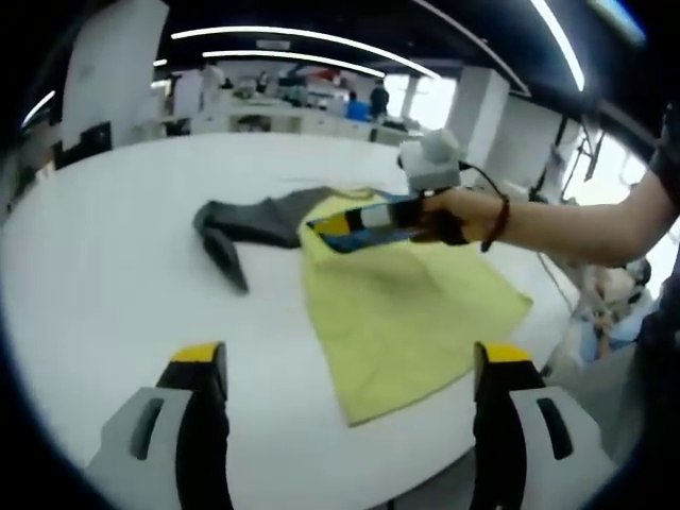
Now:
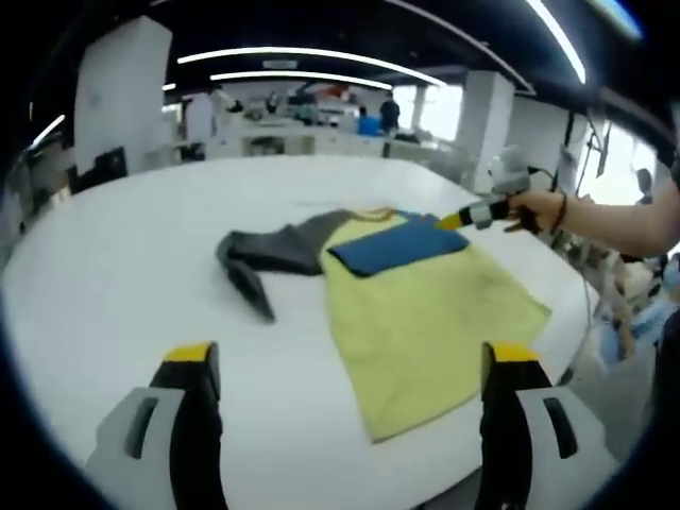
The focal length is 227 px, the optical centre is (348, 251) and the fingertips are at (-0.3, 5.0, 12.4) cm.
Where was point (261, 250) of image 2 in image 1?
[239, 220]
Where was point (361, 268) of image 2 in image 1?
[340, 244]
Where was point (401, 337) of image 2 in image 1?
[379, 317]
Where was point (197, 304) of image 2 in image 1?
[172, 274]
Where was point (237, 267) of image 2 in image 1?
[213, 236]
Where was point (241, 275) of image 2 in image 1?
[217, 244]
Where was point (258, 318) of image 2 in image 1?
[232, 288]
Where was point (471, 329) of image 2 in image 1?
[451, 315]
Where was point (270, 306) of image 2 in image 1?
[245, 277]
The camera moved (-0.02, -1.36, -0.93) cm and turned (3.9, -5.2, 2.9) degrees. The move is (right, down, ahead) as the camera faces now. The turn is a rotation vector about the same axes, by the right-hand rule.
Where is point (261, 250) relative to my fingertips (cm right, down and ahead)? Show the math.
Match in image 1: (239, 220)
Lens distortion: small
With the camera's turn undone = (239, 220) rotated by (-3.9, 5.2, -2.9) degrees = (263, 241)
Shift in y = 241 − 250 = -9 px, too small to triangulate
Depth ≈ 32.9 cm
Right of the camera ≈ -13.2 cm
Down from the camera ≈ -0.2 cm
Offset = (right, down, depth) − fingertips = (-13.2, -0.2, 32.9) − (-0.3, 5.0, 12.4) = (-12.9, -5.2, 20.5) cm
Between the fingers? no
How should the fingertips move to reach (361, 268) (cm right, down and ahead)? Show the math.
Match in image 1: (340, 244)
Lens distortion: small
With the camera's turn undone = (340, 244) rotated by (-3.9, 5.2, -2.9) degrees = (361, 259)
Shift in y = 259 − 268 = -9 px, too small to triangulate
Depth ≈ 34.2 cm
Right of the camera = (x − centre x) × depth ÷ focal length = (361 − 348) × 34.2 ÷ 227 = 2.0 cm
Down from the camera = (y − centre y) × depth ÷ focal length = (268 − 251) × 34.2 ÷ 227 = 2.6 cm
Offset = (right, down, depth) − fingertips = (2.0, 2.6, 34.2) − (-0.3, 5.0, 12.4) = (2.3, -2.4, 21.8) cm
Between the fingers? no
